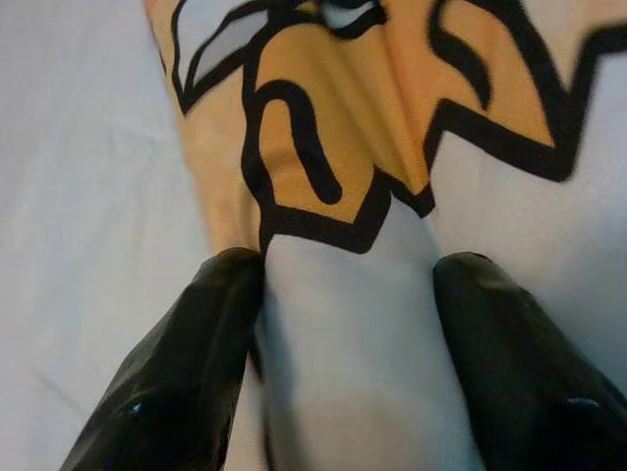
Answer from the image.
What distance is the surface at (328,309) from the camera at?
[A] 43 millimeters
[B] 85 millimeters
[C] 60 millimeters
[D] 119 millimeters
[B]
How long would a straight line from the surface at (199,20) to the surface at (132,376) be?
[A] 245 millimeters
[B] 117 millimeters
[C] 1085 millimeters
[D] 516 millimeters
[B]
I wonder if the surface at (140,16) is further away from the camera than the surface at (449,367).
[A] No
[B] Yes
[B]
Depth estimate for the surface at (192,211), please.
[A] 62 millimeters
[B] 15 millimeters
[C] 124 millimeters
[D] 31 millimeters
[C]
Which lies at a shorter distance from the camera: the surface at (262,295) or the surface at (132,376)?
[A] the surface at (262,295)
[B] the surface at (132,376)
[B]
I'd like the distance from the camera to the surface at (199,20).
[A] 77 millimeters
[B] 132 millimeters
[B]
